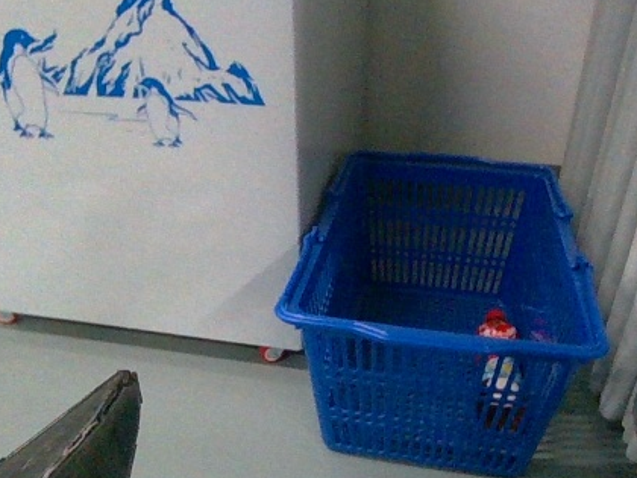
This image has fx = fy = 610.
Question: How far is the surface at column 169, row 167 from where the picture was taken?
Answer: 75.0 centimeters

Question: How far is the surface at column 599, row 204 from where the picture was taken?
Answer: 88.4 centimeters

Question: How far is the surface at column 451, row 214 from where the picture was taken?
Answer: 98.7 centimeters

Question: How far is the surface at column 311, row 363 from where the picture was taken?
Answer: 70.4 centimeters

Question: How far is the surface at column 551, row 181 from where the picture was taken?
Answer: 87.0 centimeters

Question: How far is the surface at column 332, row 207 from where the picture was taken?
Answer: 82.3 centimeters

